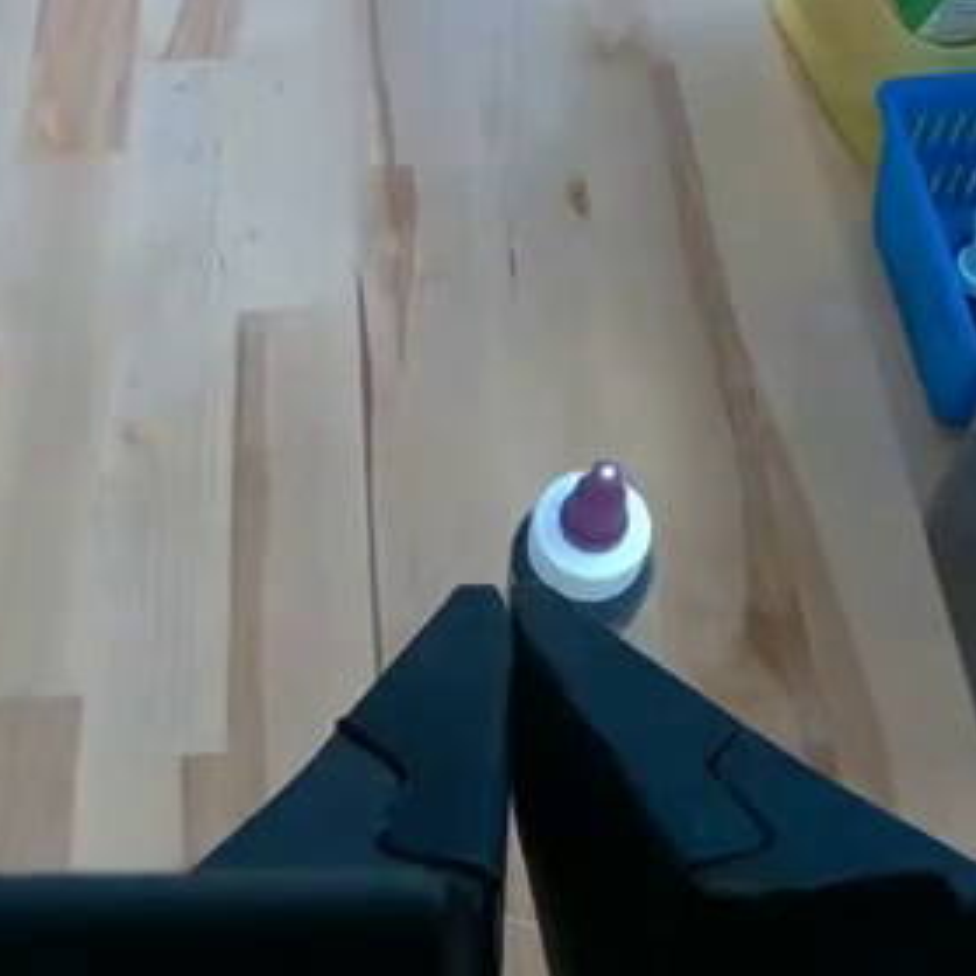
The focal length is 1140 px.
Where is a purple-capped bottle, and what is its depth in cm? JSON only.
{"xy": [582, 543], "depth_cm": 25.3}
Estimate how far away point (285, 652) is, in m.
0.34
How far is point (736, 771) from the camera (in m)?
0.07
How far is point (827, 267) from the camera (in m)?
0.41
